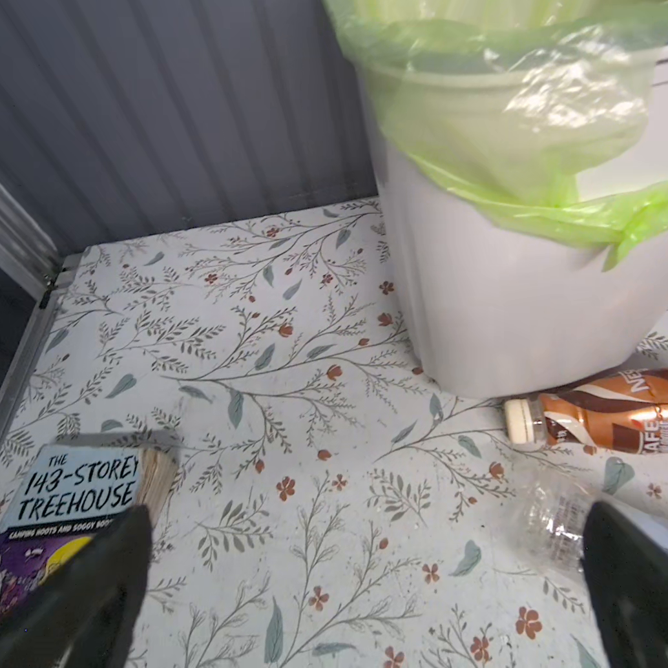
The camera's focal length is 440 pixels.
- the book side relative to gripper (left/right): left
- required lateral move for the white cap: right
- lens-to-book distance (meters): 0.363
